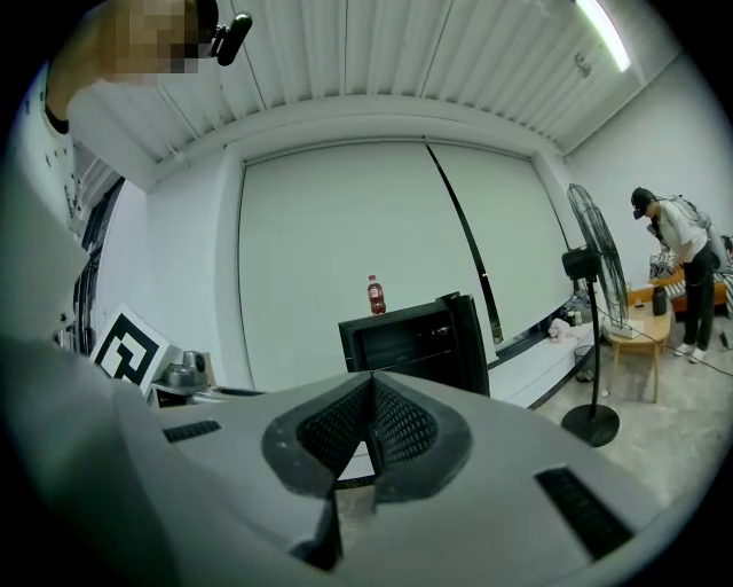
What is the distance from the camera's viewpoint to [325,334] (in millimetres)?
1026

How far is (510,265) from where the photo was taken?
4.059 feet

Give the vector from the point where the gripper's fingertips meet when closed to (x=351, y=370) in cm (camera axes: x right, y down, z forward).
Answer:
(-5.0, 18.9, 38.3)

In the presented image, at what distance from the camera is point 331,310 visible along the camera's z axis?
105.6 cm

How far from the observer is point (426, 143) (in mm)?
1435

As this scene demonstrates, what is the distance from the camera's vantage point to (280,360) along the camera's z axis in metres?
0.98

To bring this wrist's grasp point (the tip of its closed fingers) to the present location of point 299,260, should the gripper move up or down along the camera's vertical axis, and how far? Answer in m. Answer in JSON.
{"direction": "up", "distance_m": 0.251}

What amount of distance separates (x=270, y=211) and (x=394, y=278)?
1072mm

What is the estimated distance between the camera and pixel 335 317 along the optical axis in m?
1.05

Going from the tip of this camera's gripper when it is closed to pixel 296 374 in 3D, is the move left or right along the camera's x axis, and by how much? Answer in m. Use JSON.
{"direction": "left", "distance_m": 0.453}

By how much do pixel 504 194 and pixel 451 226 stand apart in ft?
3.02

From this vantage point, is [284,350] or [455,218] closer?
[284,350]

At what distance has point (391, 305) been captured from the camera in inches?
43.01

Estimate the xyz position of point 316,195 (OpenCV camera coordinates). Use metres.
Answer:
(-0.415, -0.737, 1.214)

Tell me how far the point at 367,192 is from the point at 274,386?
5.051 feet

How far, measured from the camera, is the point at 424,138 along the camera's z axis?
4.650ft

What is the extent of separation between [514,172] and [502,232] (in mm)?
1146

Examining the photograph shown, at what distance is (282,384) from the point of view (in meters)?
0.95

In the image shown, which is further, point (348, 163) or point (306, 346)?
point (348, 163)

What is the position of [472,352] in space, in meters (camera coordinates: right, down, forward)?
(0.317, 0.193, 0.475)

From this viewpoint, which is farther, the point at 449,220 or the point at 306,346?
the point at 449,220

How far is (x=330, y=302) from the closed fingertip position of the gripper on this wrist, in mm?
989

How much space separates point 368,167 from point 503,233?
1.33 metres

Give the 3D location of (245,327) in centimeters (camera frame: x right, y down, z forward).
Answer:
(-83.5, 24.8, 100.2)

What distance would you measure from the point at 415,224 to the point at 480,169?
118.2 cm
